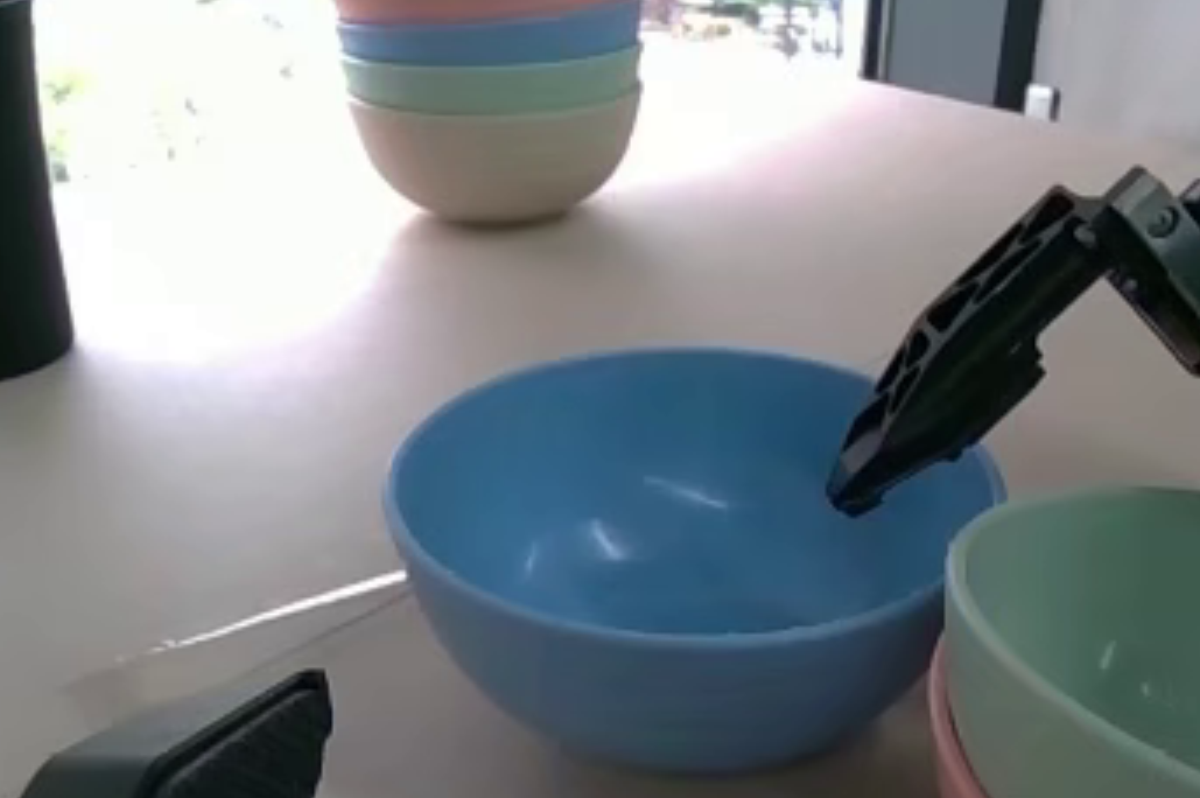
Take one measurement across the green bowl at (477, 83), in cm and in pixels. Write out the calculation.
Actual size ~ 11.7 cm
Opposite edges: (352, 87), (635, 80)
Size in the image = sqrt((635 - 352)**2 + (87 - 80)**2) = 283 px
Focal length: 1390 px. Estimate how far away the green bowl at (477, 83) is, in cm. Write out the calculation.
Distance = focal length * actual size / size in the image = 1390 * 11.7 / 283 = 57.5 cm
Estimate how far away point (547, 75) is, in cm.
53.9
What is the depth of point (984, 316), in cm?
27.4
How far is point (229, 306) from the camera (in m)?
0.528
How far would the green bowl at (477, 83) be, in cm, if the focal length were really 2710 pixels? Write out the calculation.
Distance = focal length * actual size / size in the image = 2710 * 11.7 / 283 = 112.0 cm
